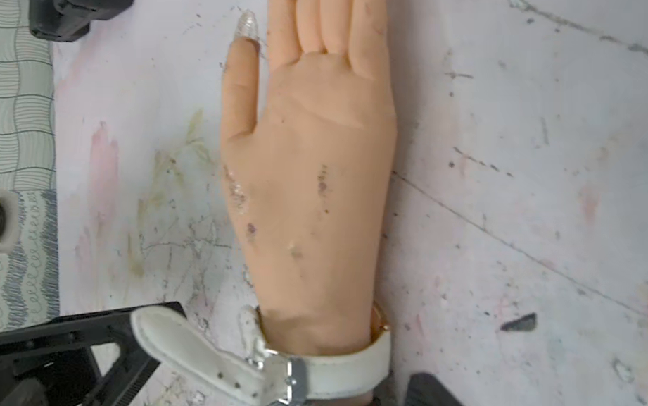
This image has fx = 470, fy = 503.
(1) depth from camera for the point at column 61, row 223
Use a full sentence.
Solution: The range from the camera to the point at column 61, row 223 is 0.657 m.
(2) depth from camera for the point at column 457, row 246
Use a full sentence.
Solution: The range from the camera to the point at column 457, row 246 is 0.186 m.
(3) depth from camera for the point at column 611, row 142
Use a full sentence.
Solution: The range from the camera to the point at column 611, row 142 is 0.150 m.
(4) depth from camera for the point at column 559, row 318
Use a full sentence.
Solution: The range from the camera to the point at column 559, row 318 is 0.164 m.
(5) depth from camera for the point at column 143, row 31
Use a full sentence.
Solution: The range from the camera to the point at column 143, row 31 is 0.394 m.
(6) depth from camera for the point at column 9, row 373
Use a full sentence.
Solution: The range from the camera to the point at column 9, row 373 is 0.173 m.
